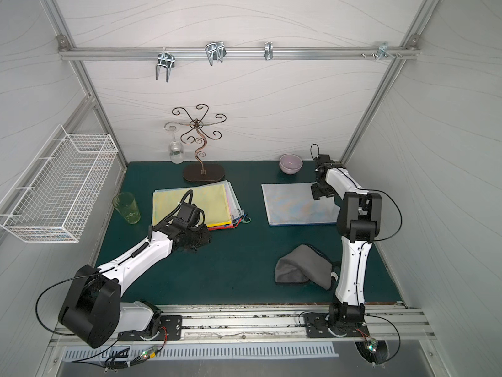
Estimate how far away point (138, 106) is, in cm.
100.8
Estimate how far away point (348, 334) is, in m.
0.738
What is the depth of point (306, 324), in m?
0.754
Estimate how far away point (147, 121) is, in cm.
104.8
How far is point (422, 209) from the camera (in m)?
0.782
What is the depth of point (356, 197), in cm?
62.6
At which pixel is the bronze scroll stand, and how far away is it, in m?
(194, 173), 1.173 m
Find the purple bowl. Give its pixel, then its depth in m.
(290, 164), 1.203 m
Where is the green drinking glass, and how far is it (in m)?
(125, 204), 0.961 m
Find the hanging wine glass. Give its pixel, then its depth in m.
(176, 148), 0.970 m
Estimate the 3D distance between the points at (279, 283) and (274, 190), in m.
0.441
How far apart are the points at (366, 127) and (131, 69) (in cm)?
105.3
